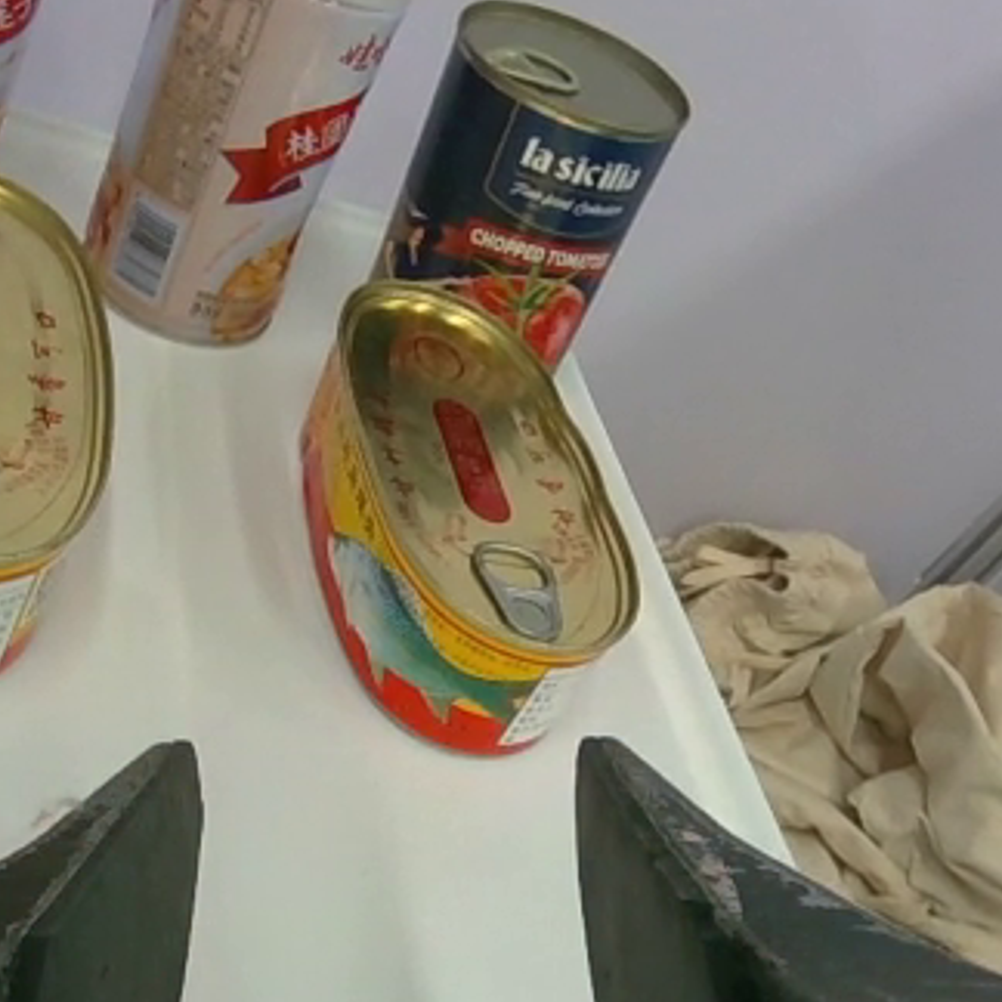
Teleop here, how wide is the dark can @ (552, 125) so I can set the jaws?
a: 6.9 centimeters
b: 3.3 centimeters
a
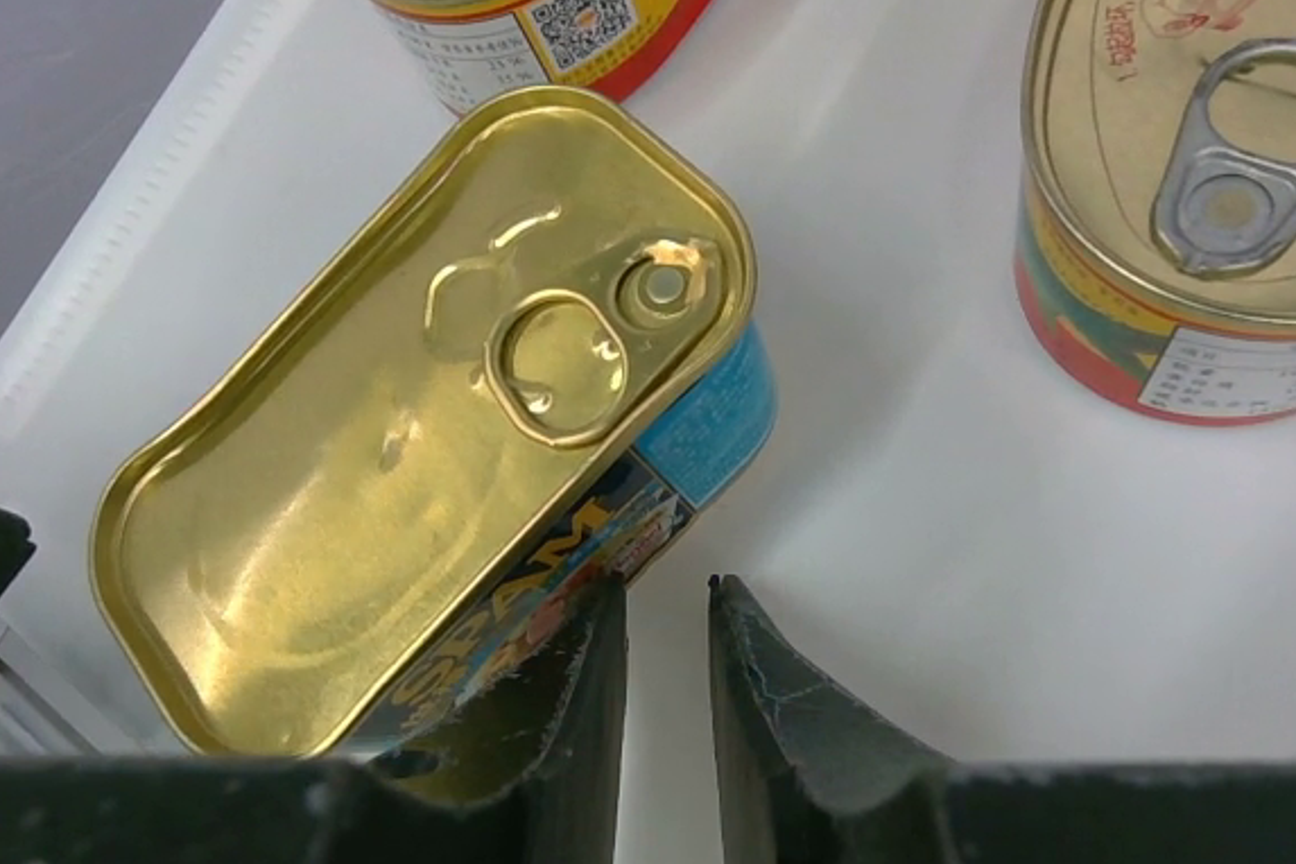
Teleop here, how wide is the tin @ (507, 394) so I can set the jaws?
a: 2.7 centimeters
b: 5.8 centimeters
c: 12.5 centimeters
b
